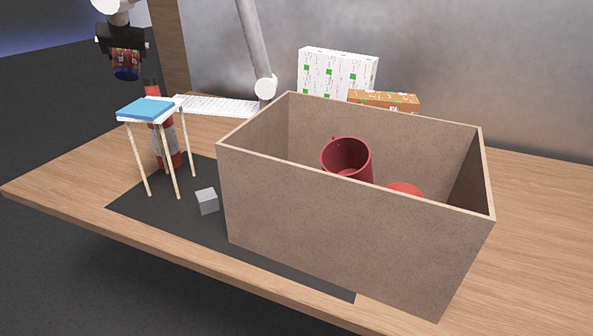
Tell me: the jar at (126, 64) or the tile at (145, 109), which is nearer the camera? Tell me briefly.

the tile

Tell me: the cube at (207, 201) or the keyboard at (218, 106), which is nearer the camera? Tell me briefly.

the cube

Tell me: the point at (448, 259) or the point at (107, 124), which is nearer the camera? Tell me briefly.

the point at (448, 259)

